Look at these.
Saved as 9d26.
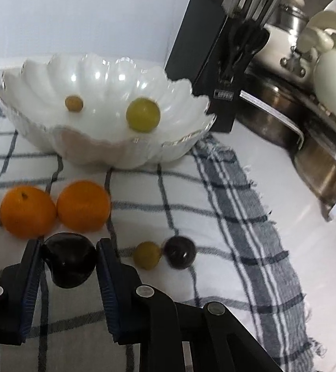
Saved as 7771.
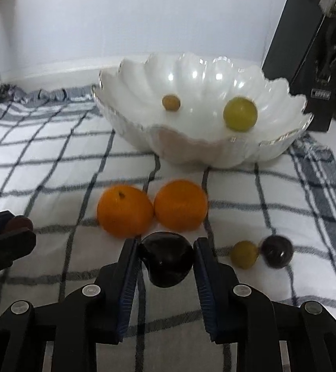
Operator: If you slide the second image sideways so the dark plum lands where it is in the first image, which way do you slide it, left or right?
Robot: Left
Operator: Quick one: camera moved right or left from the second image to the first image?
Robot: Right
